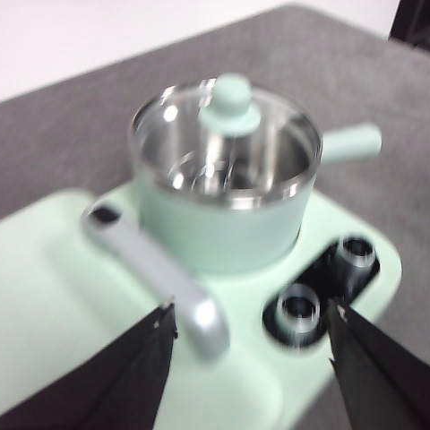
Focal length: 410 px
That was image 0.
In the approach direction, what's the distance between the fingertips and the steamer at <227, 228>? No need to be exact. 17 cm.
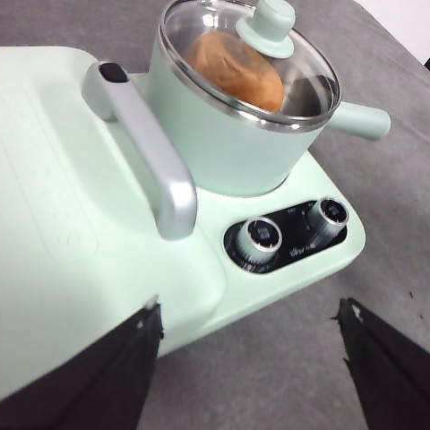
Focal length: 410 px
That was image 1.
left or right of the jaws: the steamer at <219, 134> Left.
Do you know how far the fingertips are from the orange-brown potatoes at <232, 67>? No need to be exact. 25 cm.
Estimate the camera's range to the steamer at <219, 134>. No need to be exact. 30 cm.
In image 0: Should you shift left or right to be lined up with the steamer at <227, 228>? Left.
